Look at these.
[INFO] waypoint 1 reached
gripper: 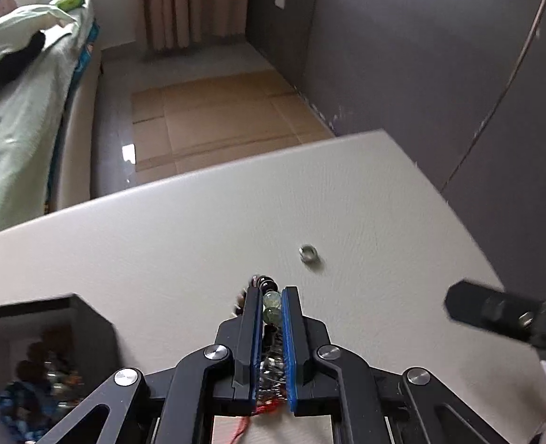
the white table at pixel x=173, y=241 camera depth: 20.7 centimeters.
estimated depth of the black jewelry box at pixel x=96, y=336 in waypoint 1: 13.0 centimeters.
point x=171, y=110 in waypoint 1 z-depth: 100.3 centimeters.
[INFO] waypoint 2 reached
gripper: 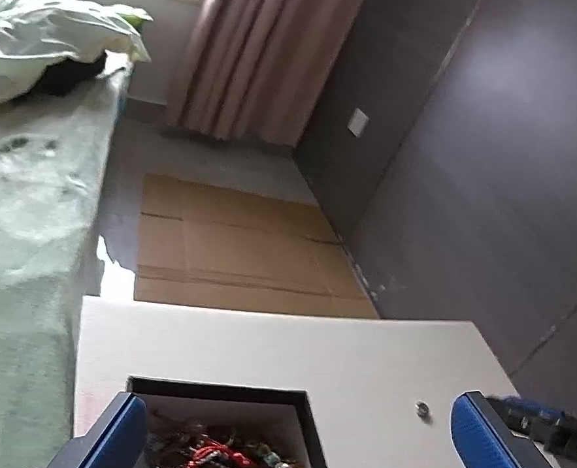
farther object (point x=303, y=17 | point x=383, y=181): Point x=303, y=17.
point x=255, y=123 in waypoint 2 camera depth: 168.3 centimeters.
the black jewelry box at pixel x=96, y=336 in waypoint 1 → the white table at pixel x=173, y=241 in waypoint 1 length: 9.4 centimeters.
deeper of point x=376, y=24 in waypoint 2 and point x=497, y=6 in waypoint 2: Point x=376, y=24 in waypoint 2.
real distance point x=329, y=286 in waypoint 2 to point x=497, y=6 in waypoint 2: 95.7 centimeters.
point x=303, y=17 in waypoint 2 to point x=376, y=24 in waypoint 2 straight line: 28.1 centimeters.
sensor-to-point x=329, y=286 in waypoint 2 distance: 116.8 centimeters.
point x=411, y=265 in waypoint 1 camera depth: 21.3 centimeters.
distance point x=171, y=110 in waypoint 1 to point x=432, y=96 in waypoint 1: 88.8 centimeters.
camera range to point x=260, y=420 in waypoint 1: 14.5 centimeters.
